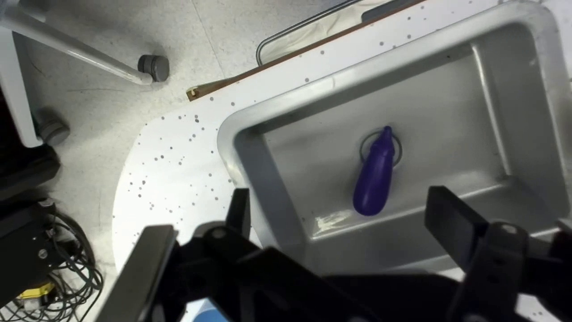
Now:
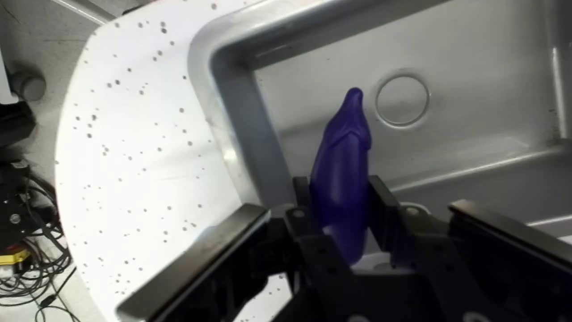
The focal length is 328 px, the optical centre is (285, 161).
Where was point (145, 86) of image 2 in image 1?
[183, 159]
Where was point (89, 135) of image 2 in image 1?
[139, 195]
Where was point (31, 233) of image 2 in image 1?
[57, 267]
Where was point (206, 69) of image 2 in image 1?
[231, 145]
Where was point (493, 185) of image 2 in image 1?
hidden
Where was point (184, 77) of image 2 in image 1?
[212, 151]
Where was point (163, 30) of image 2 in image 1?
[196, 120]
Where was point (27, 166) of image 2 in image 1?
[53, 204]
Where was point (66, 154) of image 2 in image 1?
[121, 209]
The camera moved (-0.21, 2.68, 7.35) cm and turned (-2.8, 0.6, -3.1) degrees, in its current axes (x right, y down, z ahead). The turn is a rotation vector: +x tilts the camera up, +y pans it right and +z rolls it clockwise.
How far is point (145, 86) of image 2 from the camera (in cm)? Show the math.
Same point in image 1: (183, 159)
Lens distortion: small
Corrected for the turn = (183, 159) rotated by (2.8, -0.6, 3.1) degrees = (180, 137)
Shift in y = 137 - 86 = 51 px
Pixels from centre = 137 - 161 = -24 px
Depth = (focal length * move down - pixels from centre * move ahead) / shift = (328 * 2.68 - (-24) * 7.35) / 51 = (879.04 - (-176.4)) / 51 = 1055.44 / 51 = 20.7 cm
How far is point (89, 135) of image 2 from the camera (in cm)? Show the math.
Same point in image 1: (139, 195)
Lens distortion: small
Corrected for the turn = (139, 195) rotated by (2.8, -0.6, 3.1) degrees = (134, 171)
Shift in x = 134 - 89 = 45 px
Pixels from centre = 134 - 285 = -151 px
Depth = (focal length * move right - pixels from centre * move ahead) / shift = (328 * (-0.21) - (-151) * 7.35) / 45 = (-68.88 - (-1109.85)) / 45 = 1040.97 / 45 = 23.1 cm
